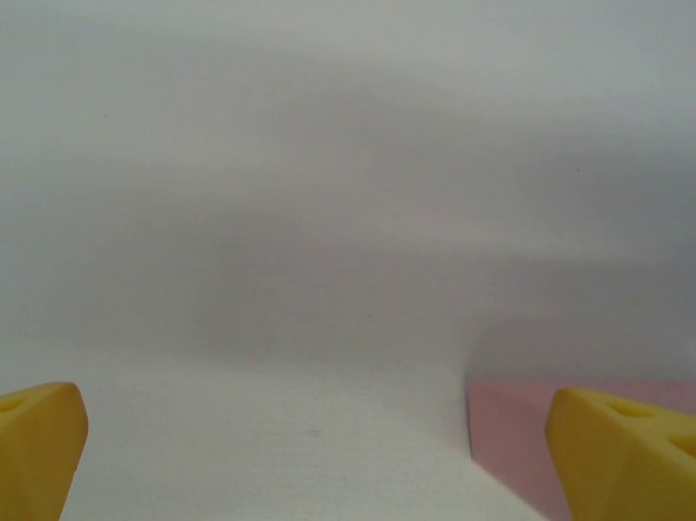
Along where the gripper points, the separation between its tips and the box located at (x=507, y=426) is 9.9 centimeters.
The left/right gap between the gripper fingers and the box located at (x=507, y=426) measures 9.3 centimeters right.
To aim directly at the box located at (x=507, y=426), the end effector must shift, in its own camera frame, down.
